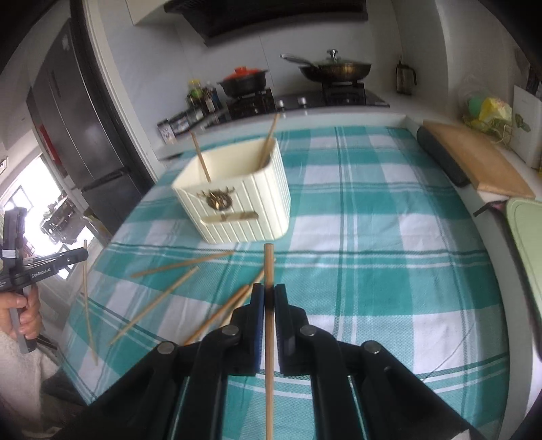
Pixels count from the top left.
Is the point at (283, 100) nearer to the point the photo was taken from than the point at (139, 303)?
No
Is the point at (409, 181) nearer to the point the photo was taken from than the point at (285, 345)?
No
Is the point at (120, 178) nearer to the point the photo was taken from than the point at (207, 359)?
No
Between the point at (275, 410) and the point at (409, 181), how far is it? (in cm)
45.7
How far away does the point at (275, 410) sit from the point where this was shot? (in cm)
16.6
